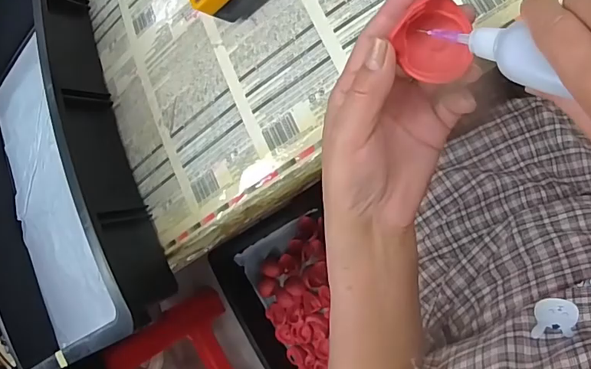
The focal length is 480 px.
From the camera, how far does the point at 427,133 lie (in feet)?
0.951

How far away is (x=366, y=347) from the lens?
1.131 feet

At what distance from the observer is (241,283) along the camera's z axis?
104.2 cm

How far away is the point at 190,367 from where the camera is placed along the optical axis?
1.652 metres

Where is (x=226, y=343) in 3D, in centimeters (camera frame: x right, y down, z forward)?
(-23.5, 48.5, 140.6)

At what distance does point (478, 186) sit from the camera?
478mm

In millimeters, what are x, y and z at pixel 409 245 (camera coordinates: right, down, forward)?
(73, 40, 300)

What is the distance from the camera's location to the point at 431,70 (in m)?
0.250

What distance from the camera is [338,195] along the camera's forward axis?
10.82 inches

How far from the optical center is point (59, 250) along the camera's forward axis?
56.2 centimetres

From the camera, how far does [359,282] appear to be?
1.017ft
